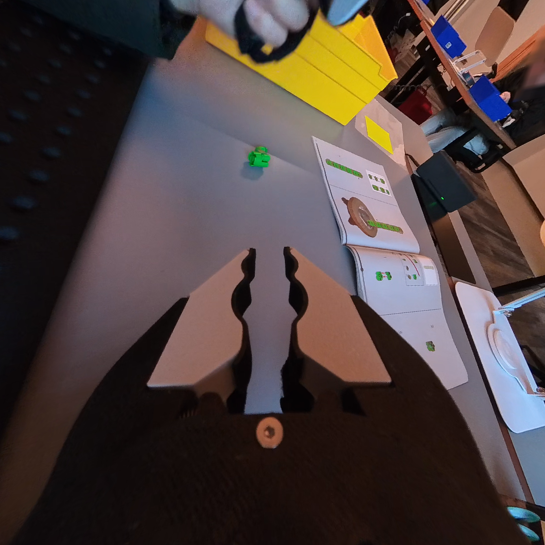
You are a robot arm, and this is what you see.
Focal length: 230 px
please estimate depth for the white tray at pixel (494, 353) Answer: About 37.3 cm
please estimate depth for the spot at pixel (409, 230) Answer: About 39.6 cm
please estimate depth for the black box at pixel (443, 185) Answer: About 51.4 cm
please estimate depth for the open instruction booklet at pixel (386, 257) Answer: About 31.3 cm
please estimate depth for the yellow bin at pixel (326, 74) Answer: About 35.7 cm
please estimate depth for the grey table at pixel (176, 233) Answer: About 19.8 cm
